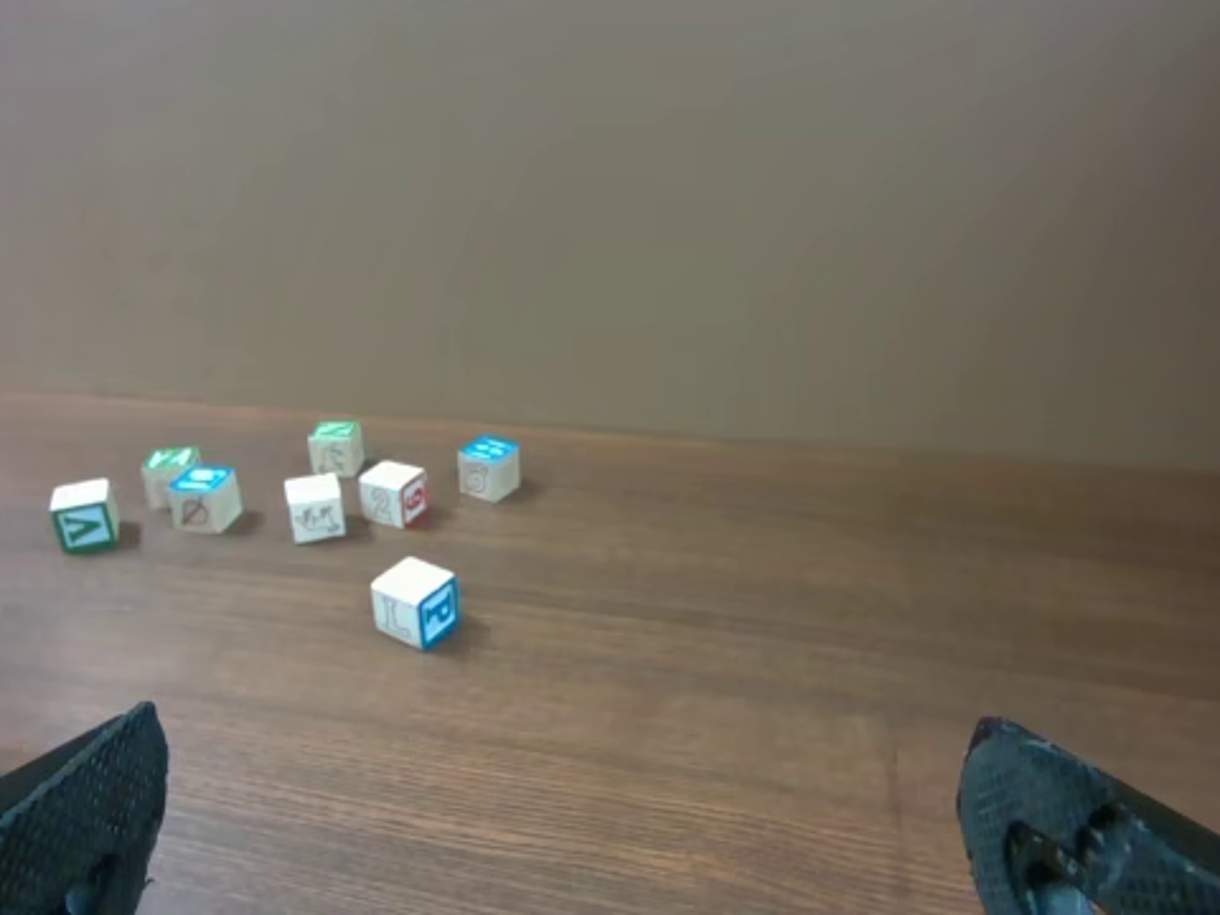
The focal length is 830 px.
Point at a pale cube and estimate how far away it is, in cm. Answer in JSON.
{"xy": [308, 491], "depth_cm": 49.2}
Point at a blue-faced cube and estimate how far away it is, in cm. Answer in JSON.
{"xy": [415, 588], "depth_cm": 40.0}
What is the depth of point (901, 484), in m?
0.56
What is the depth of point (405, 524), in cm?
51.0
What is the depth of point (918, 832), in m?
0.31
